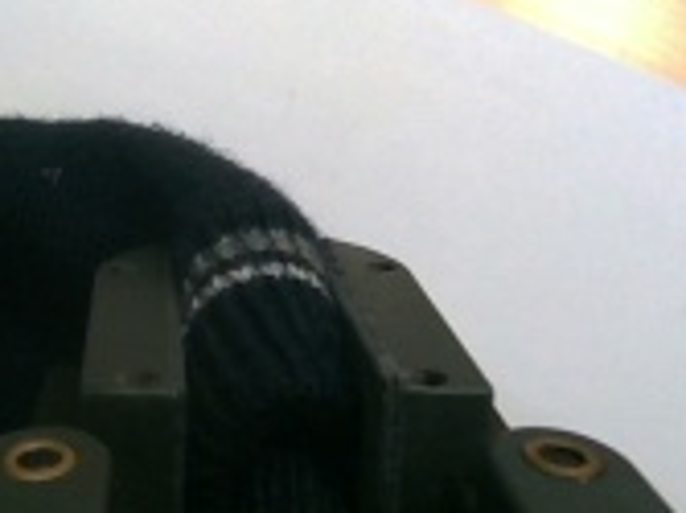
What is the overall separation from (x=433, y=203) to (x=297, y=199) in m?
0.04

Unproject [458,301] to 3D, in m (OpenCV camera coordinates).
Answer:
(0.030, 0.013, 0.258)

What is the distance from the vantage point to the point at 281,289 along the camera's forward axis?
0.300 feet

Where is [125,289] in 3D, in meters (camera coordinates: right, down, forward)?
(-0.023, 0.004, 0.093)

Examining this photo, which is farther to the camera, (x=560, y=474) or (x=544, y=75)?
(x=544, y=75)

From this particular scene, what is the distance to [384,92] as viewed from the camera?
11.96 inches

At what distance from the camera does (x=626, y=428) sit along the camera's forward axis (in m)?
0.25

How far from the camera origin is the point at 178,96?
27.9 centimetres

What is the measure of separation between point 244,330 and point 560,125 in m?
0.24

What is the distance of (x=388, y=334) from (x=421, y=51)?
248 millimetres

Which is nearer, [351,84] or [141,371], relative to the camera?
[141,371]

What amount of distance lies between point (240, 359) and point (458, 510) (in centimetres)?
2.4

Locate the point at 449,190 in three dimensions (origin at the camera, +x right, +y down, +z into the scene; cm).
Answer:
(3.1, -2.0, 28.3)

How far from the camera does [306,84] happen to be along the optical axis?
11.68 inches

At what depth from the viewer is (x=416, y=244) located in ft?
0.88

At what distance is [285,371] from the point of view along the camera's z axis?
86 mm

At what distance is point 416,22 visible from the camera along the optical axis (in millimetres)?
330

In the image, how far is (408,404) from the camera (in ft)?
0.26

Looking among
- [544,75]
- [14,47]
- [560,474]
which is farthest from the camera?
[544,75]

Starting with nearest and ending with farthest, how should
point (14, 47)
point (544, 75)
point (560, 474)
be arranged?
1. point (560, 474)
2. point (14, 47)
3. point (544, 75)

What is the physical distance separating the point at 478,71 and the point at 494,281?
9.0 cm

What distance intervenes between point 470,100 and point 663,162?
2.53 inches

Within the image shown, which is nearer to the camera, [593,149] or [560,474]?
[560,474]
